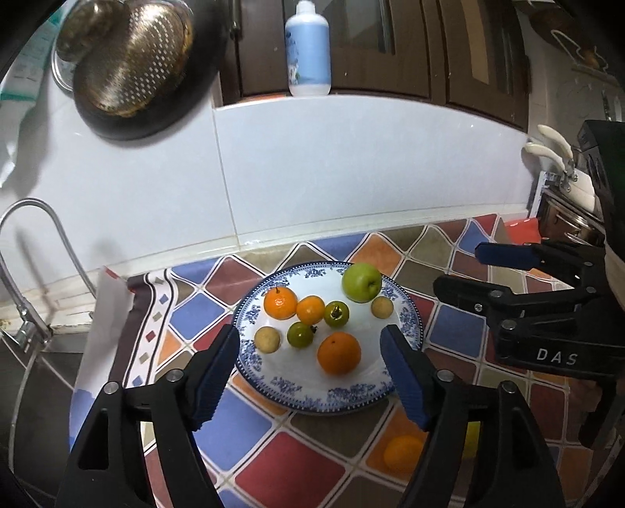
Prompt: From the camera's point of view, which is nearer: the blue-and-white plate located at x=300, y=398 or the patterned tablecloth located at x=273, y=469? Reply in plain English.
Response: Depth-wise, of the blue-and-white plate located at x=300, y=398 and the patterned tablecloth located at x=273, y=469, the nearer is the patterned tablecloth.

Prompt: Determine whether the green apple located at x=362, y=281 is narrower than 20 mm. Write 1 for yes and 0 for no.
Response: 0

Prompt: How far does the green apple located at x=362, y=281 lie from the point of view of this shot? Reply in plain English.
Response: In camera coordinates, the green apple located at x=362, y=281 has a depth of 10.8 in.

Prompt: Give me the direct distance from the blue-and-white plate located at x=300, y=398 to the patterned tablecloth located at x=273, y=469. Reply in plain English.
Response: Between the blue-and-white plate located at x=300, y=398 and the patterned tablecloth located at x=273, y=469, the distance is 2.8 in.

